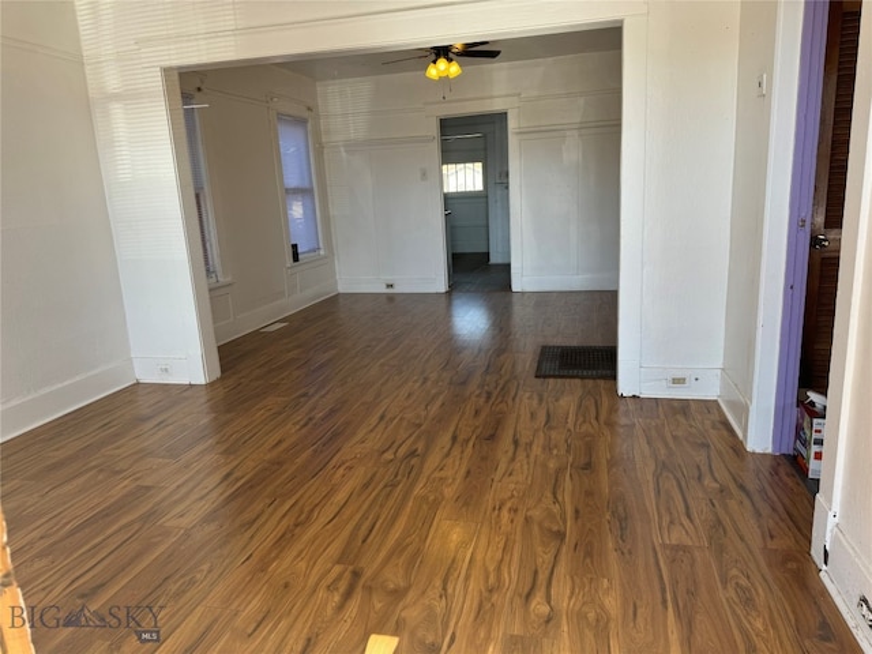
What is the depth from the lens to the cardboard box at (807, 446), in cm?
246.1
